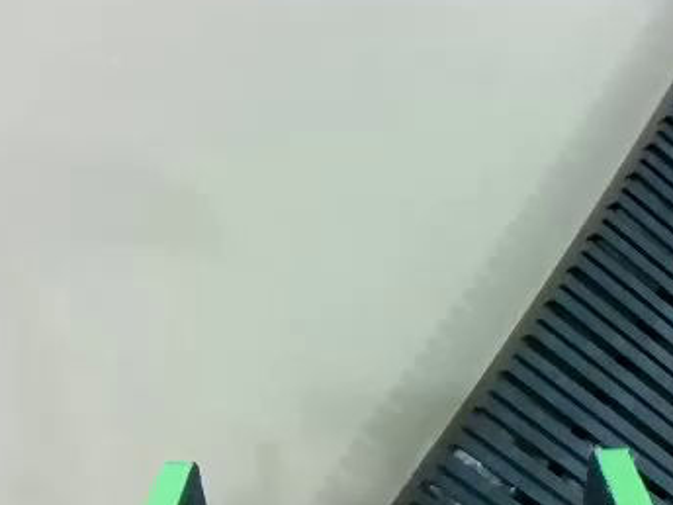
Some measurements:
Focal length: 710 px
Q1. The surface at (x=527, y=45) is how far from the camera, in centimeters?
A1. 29.0cm.

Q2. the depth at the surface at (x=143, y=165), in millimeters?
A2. 267mm.

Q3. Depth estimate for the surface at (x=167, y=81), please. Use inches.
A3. 10.8in.

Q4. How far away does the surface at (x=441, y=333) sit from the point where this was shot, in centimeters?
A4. 26.4cm.

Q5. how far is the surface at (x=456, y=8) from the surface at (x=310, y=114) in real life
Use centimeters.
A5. 8.1cm.

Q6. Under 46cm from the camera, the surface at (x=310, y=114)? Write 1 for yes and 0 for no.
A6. 1

